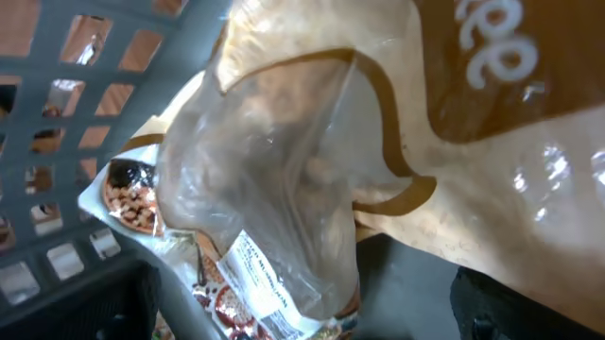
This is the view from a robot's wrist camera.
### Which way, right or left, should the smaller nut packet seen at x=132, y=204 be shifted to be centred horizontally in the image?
Right.

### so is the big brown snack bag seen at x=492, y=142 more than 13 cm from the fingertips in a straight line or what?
No.

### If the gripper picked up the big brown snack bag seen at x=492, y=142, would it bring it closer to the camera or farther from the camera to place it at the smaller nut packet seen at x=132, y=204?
Farther.

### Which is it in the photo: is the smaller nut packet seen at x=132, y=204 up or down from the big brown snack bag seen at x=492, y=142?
Down.

